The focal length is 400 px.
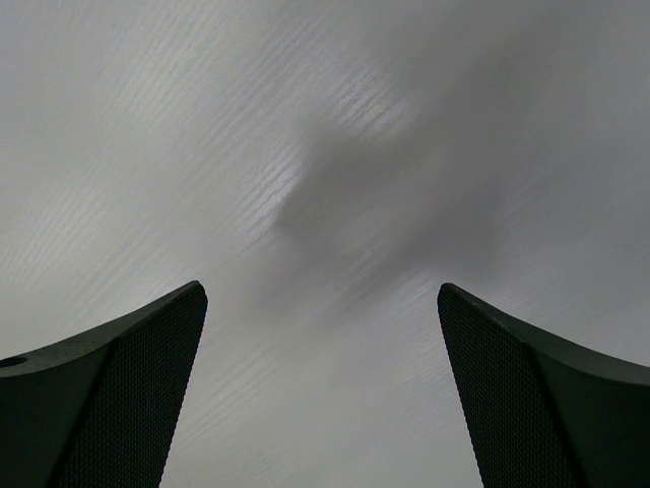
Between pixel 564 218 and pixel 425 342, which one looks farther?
pixel 425 342

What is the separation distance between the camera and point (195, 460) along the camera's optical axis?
0.255 meters

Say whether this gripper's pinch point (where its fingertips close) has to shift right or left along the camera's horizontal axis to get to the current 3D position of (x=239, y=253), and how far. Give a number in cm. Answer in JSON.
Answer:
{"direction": "left", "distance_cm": 4.0}

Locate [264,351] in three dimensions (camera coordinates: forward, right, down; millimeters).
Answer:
(212, -33, 57)

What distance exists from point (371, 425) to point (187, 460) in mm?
129

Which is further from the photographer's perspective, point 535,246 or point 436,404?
point 436,404

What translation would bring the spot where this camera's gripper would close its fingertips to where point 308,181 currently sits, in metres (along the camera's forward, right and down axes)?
(0.024, -0.005, -0.045)

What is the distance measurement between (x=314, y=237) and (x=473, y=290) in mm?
75

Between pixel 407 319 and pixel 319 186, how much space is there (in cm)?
7.5

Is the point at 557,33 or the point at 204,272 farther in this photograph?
the point at 204,272

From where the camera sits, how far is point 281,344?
0.208 meters

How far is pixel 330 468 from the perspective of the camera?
23.4 centimetres

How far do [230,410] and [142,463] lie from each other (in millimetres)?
137

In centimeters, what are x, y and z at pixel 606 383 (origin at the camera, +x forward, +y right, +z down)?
(6.3, 4.5, 2.2)

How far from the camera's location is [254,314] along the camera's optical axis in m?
0.205

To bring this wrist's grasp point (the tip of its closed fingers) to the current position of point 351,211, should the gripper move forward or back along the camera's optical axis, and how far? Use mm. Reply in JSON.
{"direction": "forward", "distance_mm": 25}

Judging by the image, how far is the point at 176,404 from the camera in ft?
0.405

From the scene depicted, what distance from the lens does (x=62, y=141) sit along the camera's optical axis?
0.191 meters

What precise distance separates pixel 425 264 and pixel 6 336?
0.261m

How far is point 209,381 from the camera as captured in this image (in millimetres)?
228

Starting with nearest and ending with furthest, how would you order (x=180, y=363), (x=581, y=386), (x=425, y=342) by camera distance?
(x=581, y=386), (x=180, y=363), (x=425, y=342)

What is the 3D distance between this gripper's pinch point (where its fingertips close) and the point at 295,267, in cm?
4.3

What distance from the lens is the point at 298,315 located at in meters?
0.200

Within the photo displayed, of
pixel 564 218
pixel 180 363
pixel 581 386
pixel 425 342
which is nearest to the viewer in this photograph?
pixel 581 386

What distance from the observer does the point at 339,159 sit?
0.550 ft

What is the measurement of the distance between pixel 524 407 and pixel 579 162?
0.105m

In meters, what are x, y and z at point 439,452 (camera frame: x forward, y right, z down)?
(0.213, 0.061, 0.113)
